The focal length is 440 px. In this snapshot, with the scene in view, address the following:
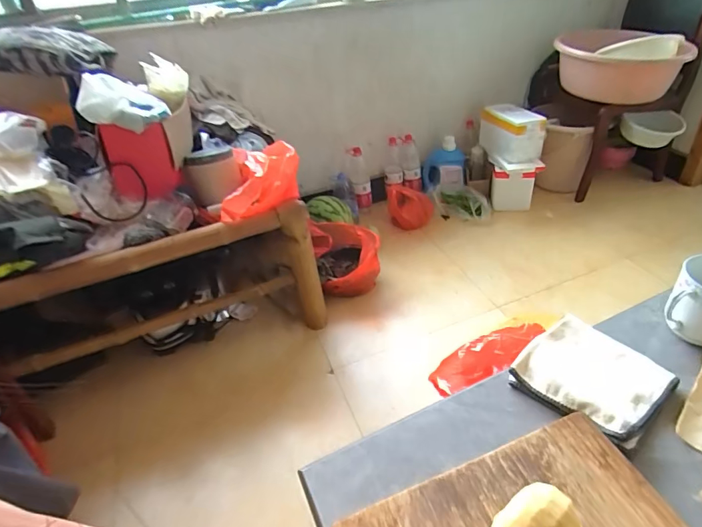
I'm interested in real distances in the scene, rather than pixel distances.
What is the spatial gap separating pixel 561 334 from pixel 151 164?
41.47 inches

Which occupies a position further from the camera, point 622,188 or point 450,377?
point 622,188

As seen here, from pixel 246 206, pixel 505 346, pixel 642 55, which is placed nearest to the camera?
pixel 505 346

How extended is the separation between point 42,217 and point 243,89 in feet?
2.65

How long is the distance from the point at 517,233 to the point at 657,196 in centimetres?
69.9

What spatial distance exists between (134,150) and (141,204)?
0.446 feet

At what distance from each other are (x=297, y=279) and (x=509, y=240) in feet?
2.81

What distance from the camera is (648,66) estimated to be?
1501 millimetres

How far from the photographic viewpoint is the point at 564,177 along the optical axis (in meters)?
1.88

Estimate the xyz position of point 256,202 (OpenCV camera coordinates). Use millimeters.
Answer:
(-250, -164, 1215)

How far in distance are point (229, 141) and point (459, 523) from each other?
52.97 inches

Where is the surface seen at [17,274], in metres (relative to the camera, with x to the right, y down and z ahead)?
(-0.826, 0.027, 1.188)

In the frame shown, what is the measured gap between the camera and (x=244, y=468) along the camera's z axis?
123.0 centimetres

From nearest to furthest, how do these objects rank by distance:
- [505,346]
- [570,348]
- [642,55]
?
1. [570,348]
2. [505,346]
3. [642,55]

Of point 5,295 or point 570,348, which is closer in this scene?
point 570,348

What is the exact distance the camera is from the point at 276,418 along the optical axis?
1310 millimetres

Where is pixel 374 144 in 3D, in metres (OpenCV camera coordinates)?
(0.101, -0.492, 1.838)

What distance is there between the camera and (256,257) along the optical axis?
171.8 cm

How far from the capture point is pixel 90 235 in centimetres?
120.3

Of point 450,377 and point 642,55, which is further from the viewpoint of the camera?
point 642,55

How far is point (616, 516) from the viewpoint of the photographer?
1.180ft

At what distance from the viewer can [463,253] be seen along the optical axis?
1.67 m

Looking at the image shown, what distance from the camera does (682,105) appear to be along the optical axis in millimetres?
1777
